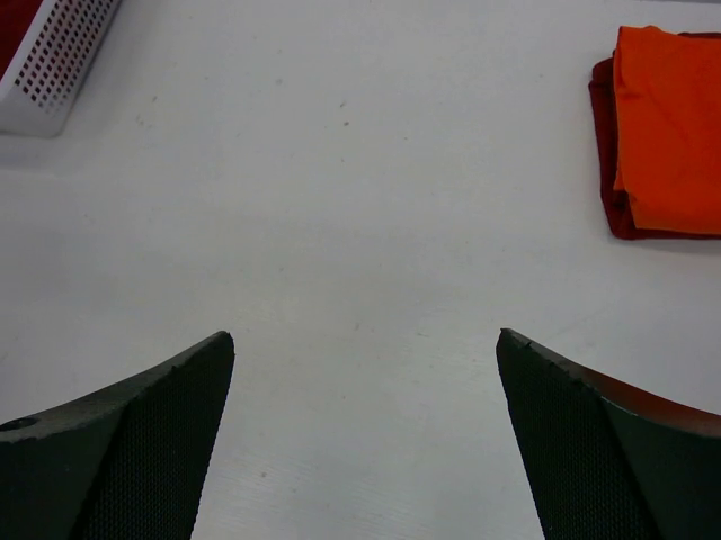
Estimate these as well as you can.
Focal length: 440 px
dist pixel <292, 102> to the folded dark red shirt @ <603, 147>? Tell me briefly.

Measured in 3D, the distance from pixel <292, 102> to the folded dark red shirt @ <603, 147> is 34.4 centimetres.

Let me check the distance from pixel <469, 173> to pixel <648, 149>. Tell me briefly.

The Euclidean distance from pixel <469, 173> to pixel <648, 149> measures 16.0 centimetres.

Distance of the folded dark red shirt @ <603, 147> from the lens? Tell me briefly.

The estimated depth of the folded dark red shirt @ <603, 147> from the camera is 43.9 centimetres.

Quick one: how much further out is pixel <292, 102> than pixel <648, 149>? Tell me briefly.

From the camera, pixel <292, 102> is more distant than pixel <648, 149> by 13.8 centimetres.

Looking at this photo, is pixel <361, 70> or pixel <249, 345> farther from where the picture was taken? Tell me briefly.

Of pixel <361, 70> and pixel <249, 345>, the more distant from the viewpoint is pixel <361, 70>.

